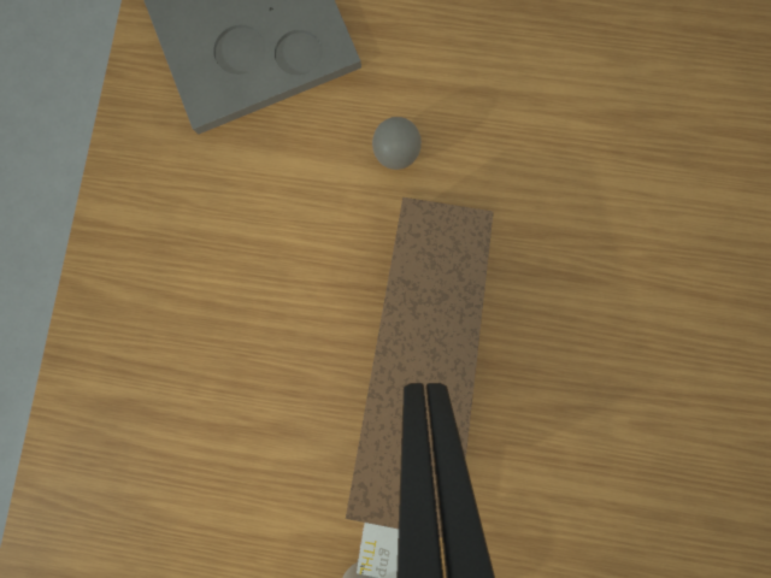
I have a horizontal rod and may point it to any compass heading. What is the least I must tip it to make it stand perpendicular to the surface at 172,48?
around 90 degrees
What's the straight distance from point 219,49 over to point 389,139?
around 21.0 cm
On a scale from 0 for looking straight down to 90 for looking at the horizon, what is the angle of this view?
around 5 degrees
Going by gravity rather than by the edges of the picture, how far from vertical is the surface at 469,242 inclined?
around 81 degrees
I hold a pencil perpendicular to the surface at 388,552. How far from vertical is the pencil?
around 0 degrees
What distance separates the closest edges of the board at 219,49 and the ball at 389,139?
around 7.6 cm
